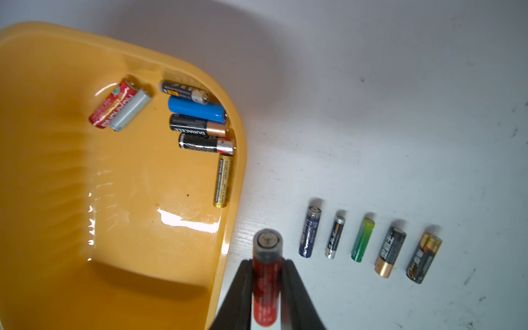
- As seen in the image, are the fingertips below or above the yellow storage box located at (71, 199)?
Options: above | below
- below
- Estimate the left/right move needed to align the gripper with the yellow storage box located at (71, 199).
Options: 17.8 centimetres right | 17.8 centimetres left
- 17.8 centimetres left
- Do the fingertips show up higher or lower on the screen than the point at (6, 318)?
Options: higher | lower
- higher
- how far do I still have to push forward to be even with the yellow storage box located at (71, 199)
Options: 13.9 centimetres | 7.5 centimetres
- 7.5 centimetres
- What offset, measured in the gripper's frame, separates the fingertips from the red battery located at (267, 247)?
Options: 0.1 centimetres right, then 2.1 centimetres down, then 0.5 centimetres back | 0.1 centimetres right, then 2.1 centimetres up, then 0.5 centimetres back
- 0.1 centimetres right, then 2.1 centimetres up, then 0.5 centimetres back
